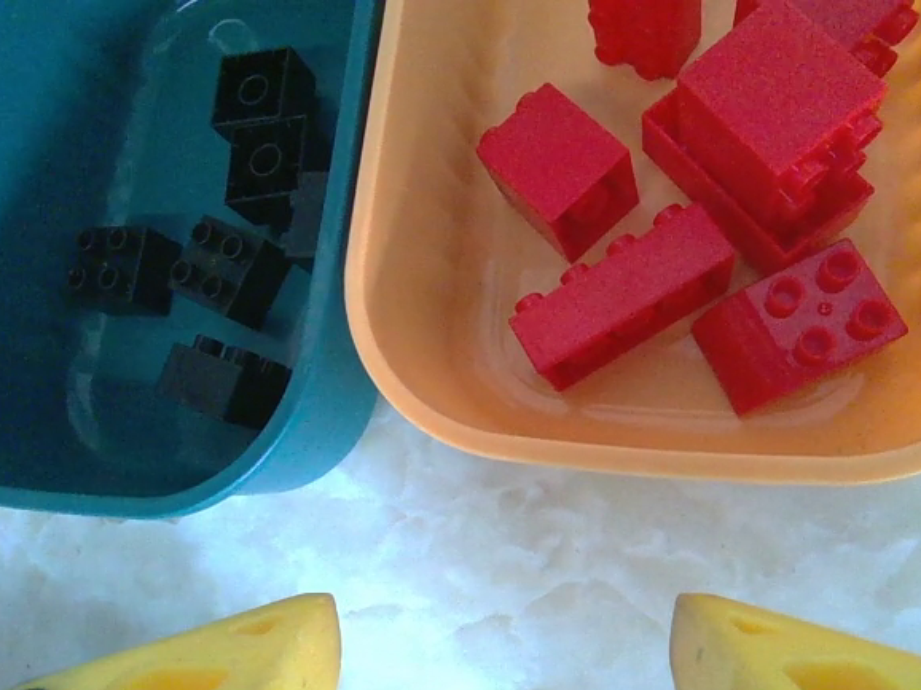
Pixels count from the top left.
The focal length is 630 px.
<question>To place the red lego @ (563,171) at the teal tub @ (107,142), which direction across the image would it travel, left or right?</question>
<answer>left</answer>
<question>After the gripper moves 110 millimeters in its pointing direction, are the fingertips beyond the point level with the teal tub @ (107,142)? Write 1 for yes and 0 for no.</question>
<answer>0</answer>
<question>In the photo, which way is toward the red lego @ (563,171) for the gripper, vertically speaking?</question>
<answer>up</answer>
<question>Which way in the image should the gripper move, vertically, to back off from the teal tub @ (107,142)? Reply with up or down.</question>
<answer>down</answer>
